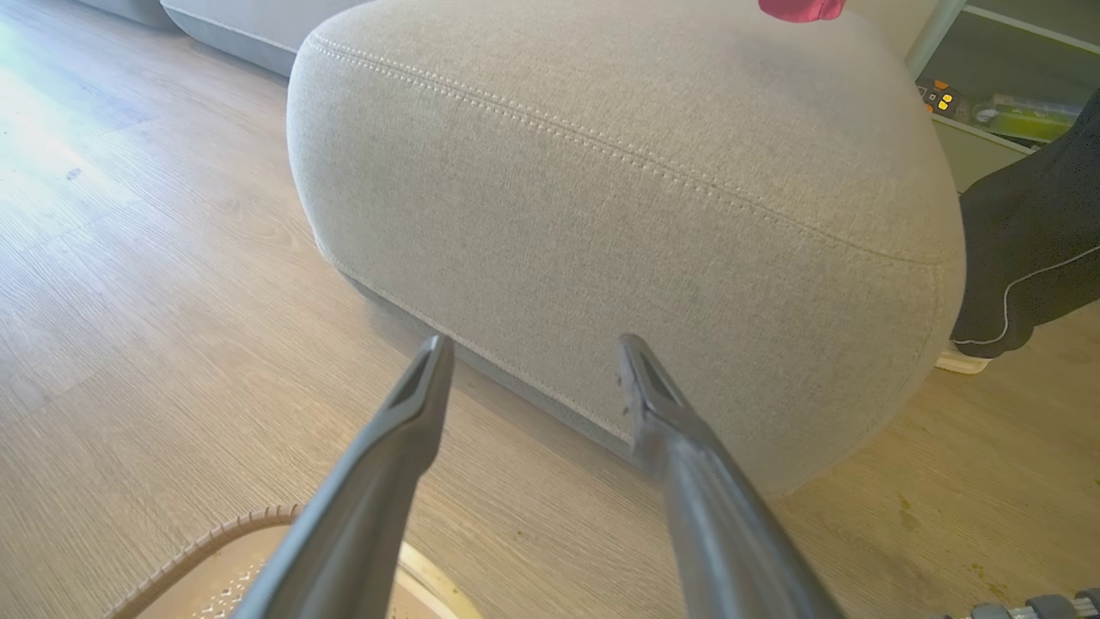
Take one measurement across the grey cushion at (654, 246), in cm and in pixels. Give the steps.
Physical size ≈ 54.1 cm
Edges: (320, 246), (962, 246)
Apparent size = 962 - 320 = 642 px
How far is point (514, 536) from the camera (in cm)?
40.9
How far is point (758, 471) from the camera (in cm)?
31.8
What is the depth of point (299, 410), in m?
0.47
